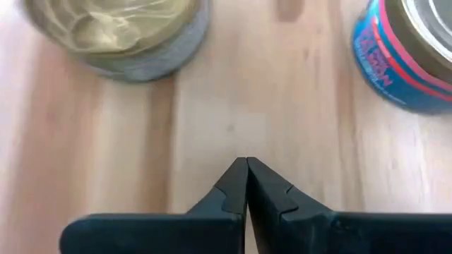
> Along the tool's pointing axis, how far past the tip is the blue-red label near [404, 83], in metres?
0.008 metres
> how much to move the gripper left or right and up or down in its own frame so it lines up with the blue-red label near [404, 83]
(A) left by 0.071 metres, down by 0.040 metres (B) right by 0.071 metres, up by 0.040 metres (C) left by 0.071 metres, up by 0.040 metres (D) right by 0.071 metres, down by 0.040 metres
B
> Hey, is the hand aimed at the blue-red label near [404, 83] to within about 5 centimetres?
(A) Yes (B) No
B
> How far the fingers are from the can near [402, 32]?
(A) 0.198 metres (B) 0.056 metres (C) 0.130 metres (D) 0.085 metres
D
